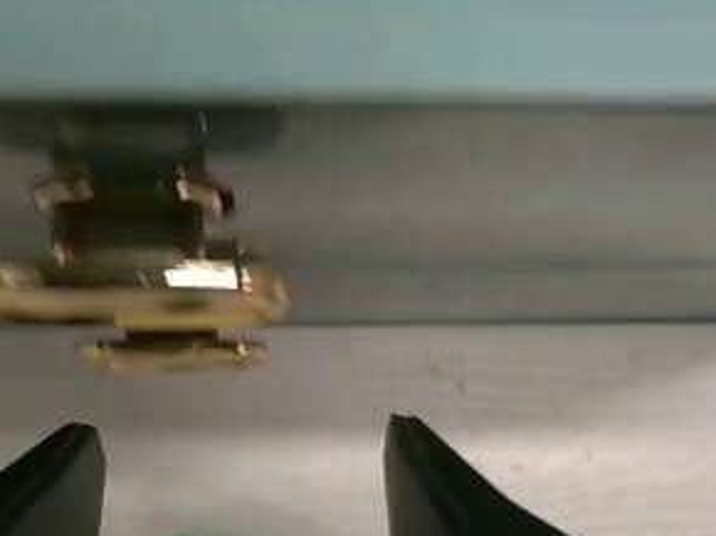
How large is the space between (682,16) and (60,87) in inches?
2.24

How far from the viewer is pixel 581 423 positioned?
25.0 cm

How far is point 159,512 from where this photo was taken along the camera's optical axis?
230 millimetres

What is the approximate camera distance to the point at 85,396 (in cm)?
23.3

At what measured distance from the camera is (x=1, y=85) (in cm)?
8.1

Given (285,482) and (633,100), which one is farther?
(285,482)

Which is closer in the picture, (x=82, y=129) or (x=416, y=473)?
(x=82, y=129)

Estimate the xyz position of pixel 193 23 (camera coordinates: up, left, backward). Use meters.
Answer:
(0.021, 0.014, -0.085)

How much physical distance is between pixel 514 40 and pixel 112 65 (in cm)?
3.6

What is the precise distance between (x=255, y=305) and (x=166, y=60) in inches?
1.39

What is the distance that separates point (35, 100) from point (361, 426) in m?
0.17

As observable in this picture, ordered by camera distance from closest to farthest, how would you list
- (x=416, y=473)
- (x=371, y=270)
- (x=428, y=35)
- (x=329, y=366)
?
(x=428, y=35) < (x=416, y=473) < (x=371, y=270) < (x=329, y=366)

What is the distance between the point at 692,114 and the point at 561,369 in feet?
0.53

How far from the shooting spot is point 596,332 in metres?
0.26

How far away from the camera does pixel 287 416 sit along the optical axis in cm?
23.9

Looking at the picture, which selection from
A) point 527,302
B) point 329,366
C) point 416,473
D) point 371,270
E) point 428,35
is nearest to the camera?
point 428,35

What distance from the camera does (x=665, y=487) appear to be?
0.25 meters

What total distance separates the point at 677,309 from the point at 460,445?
0.200 feet

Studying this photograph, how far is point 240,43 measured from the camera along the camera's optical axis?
0.09 metres

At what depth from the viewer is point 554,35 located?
9.0 centimetres

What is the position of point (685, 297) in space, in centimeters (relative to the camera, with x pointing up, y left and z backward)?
(-0.7, -7.1, -21.8)

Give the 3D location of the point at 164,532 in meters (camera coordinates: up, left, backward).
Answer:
(-0.064, 0.047, -0.230)
